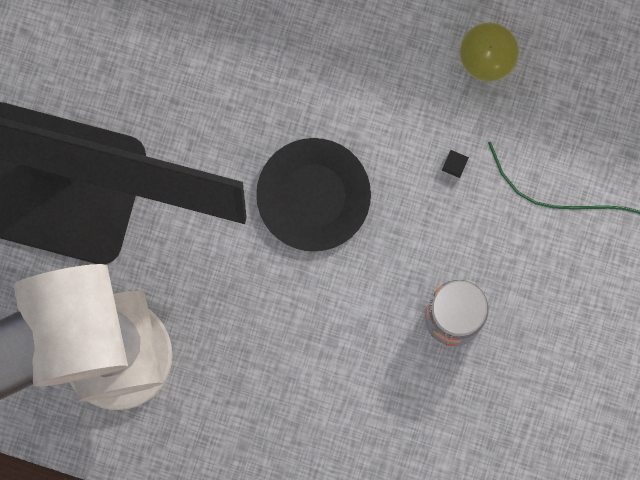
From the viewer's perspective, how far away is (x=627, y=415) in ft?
12.339

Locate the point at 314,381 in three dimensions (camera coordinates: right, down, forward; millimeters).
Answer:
(-7, 180, 3762)

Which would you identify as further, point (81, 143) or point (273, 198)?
point (273, 198)

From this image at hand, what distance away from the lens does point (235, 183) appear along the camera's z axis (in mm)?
3316

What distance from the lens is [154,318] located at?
3734 mm

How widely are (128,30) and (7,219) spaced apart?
29.0 cm

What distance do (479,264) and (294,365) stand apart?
0.270 m

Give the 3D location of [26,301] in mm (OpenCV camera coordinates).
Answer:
(-323, 68, 3254)

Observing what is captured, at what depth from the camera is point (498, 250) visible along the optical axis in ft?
12.416

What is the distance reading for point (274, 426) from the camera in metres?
3.754

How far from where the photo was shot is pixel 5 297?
377.0 centimetres

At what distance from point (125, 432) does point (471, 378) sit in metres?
0.445

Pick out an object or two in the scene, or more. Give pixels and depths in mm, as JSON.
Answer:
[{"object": "block", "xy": [455, 163], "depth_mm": 3771}, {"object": "jar", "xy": [456, 313], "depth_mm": 3642}]

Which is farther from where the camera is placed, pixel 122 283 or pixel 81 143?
pixel 122 283

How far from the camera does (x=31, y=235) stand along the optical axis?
3.770 meters

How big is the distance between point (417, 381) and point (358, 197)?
24.7cm

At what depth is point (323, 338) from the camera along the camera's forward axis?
3.768m

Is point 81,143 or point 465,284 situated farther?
point 465,284
